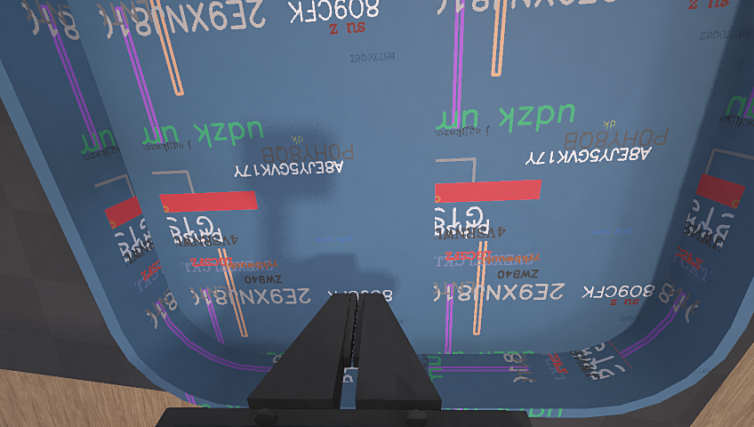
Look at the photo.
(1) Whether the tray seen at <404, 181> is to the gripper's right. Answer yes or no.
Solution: Yes.
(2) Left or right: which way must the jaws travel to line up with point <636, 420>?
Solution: right
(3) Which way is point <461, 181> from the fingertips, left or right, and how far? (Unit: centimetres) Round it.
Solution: 5 cm right to line up with point <461, 181>.
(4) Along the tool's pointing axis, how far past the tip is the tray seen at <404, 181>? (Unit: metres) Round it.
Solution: The tray seen at <404, 181>: 0.06 m.
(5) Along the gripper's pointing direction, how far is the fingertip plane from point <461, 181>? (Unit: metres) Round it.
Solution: 0.06 m ahead.
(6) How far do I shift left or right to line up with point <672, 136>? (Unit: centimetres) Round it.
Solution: Roughly 15 cm right.
